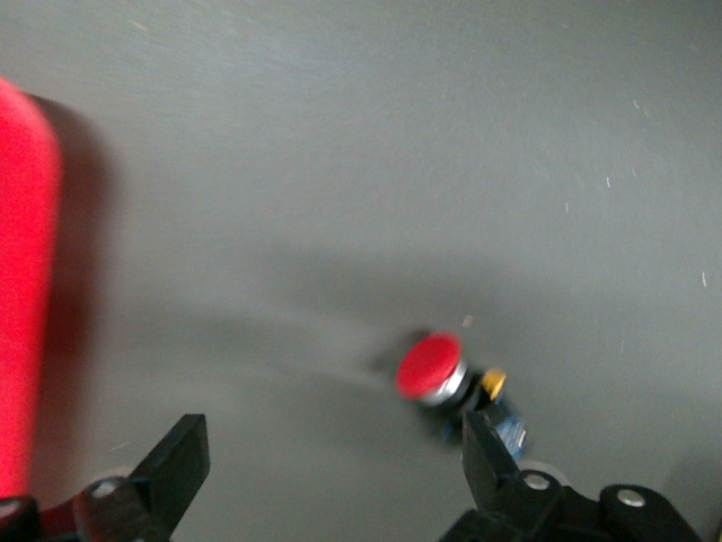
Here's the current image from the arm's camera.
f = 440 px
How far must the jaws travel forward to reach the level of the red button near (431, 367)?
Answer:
5.5 cm
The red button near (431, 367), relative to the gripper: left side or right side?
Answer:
right
